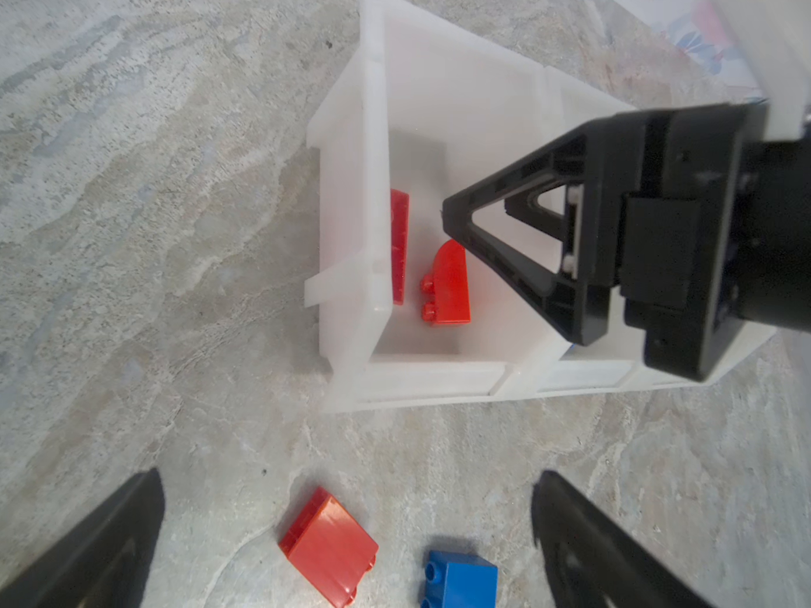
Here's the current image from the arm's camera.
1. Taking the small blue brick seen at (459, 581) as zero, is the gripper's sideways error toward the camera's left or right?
left
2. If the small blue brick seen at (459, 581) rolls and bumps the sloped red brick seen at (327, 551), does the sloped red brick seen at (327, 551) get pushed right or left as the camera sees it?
left
